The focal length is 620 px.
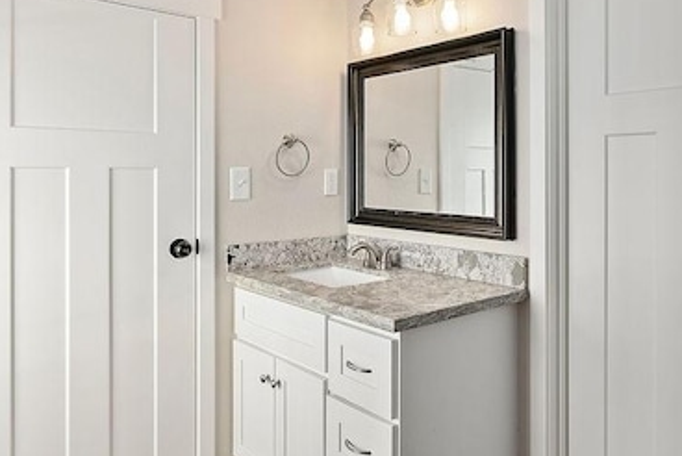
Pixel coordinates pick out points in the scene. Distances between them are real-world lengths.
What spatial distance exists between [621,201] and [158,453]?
2001mm

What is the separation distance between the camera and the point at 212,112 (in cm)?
259

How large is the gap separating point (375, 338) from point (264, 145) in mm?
1197

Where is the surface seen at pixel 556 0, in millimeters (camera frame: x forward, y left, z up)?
(1956, -723, 759)

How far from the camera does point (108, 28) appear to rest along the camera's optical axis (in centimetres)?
237

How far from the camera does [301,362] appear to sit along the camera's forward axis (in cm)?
220

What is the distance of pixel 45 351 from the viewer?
2.35 metres

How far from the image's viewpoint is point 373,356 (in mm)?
1877

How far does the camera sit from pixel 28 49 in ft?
7.32

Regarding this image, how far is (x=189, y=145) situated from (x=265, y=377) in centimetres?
97

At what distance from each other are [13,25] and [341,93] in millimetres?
1337

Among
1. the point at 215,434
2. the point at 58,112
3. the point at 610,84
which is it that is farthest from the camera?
the point at 215,434

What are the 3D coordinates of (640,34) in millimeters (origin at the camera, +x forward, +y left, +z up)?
(1769, -913, 589)

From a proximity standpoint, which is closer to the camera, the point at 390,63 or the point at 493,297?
the point at 493,297

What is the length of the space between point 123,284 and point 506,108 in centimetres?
159

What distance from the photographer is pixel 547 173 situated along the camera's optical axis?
1.98 metres

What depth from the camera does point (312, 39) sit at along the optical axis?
2.80 metres

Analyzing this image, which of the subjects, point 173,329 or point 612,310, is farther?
point 173,329

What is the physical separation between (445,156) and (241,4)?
111 centimetres

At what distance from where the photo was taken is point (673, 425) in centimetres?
179

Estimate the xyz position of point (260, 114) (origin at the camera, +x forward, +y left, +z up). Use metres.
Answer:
(2.71, 0.35, 0.51)

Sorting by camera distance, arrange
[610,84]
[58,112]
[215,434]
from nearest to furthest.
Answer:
[610,84] → [58,112] → [215,434]

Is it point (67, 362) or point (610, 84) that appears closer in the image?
point (610, 84)
